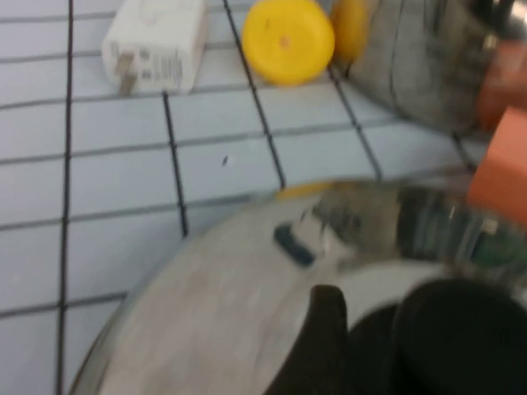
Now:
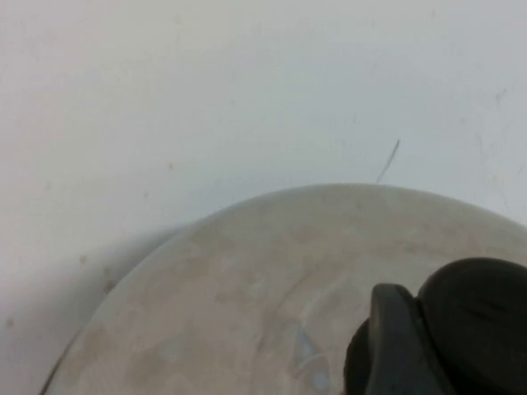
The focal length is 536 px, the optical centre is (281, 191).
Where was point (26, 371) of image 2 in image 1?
out of view
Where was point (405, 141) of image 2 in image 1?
out of view
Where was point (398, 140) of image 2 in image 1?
out of view
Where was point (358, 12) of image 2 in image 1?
out of view
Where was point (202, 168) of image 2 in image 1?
out of view
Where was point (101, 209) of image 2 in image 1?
out of view
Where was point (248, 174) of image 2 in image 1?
out of view
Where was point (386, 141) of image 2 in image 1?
out of view
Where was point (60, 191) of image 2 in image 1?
out of view
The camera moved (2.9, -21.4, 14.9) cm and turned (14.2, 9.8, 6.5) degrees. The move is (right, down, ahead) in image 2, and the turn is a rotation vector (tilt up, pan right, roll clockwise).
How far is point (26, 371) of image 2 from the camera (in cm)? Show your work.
In image 1: out of view, so can't triangulate
Estimated depth ≈ 22.9 cm
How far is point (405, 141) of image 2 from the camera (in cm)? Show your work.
In image 1: out of view, so can't triangulate
Estimated depth ≈ 26.9 cm
